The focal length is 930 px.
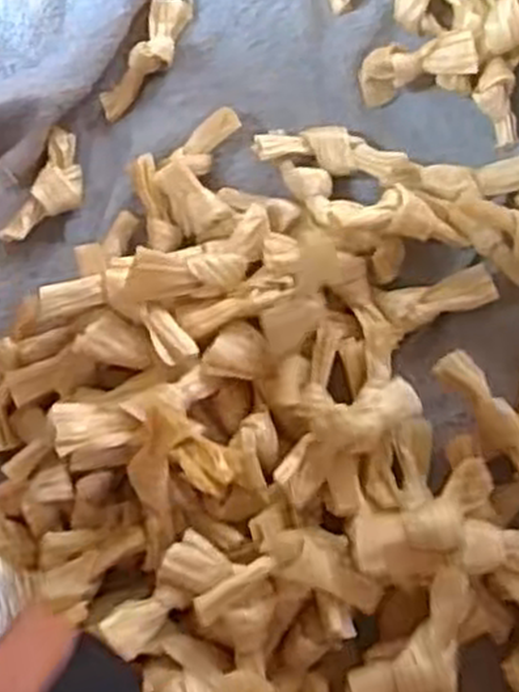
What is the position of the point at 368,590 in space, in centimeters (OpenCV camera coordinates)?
(4.6, 10.0, 40.5)

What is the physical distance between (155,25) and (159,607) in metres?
0.294

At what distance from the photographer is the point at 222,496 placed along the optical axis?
16.24 inches

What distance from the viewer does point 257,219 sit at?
442 mm

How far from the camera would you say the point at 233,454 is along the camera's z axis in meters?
0.405

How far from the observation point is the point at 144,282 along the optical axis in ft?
1.382

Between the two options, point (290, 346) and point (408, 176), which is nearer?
point (290, 346)

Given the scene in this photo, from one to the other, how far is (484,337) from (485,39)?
152mm

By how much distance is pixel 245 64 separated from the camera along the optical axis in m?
0.493

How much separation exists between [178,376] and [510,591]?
16.8 cm

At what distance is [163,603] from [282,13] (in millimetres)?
307

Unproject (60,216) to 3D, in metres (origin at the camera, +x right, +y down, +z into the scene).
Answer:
(-0.103, -0.068, 0.484)

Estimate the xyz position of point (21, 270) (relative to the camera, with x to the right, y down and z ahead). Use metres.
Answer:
(-0.118, -0.039, 0.470)

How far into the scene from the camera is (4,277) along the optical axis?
0.466 meters

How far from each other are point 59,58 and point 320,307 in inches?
8.48

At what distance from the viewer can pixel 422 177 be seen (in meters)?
0.460

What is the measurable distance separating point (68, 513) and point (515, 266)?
23.4cm

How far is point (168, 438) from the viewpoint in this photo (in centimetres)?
39.3

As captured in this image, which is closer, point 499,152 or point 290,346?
point 290,346

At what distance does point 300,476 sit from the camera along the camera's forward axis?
1.335 feet
